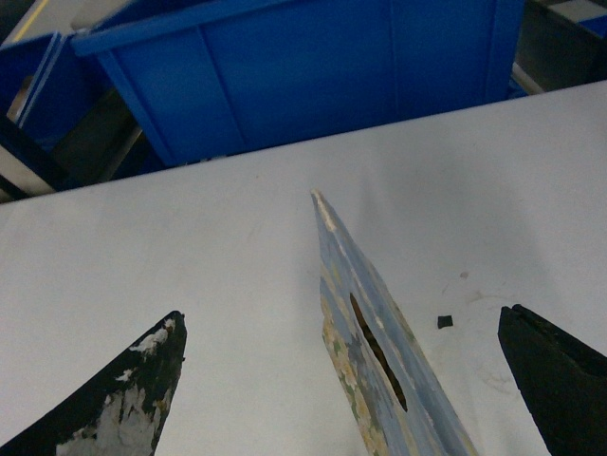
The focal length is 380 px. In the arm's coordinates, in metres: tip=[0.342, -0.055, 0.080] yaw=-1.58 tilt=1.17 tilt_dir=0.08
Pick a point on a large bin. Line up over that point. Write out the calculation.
Large bin: at (220, 76)
Where the gripper would land: (381, 412)
Error right in the picture: about -0.132 m
Error up in the picture: about 0.347 m
Picture right, in the arm's axes = (cos(yaw), sin(yaw)) = (cos(-1.58), sin(-1.58)) = (-0.009, -1.000)
Picture up, in the arm's axes = (-sin(yaw), cos(yaw)) = (1.000, -0.009)
Move = error right * picture right + error up * picture up = -0.132 * (-0.009, -1.000) + 0.347 * (1.000, -0.009) = (0.348, 0.129) m
New position = tip + move = (0.342, -0.055) + (0.348, 0.129) = (0.690, 0.074) m
Length of the move = sqrt(0.348^2 + 0.129^2) = 0.371 m
Lined up to begin with (within 0.02 m)? 0.371 >= 0.02, so no
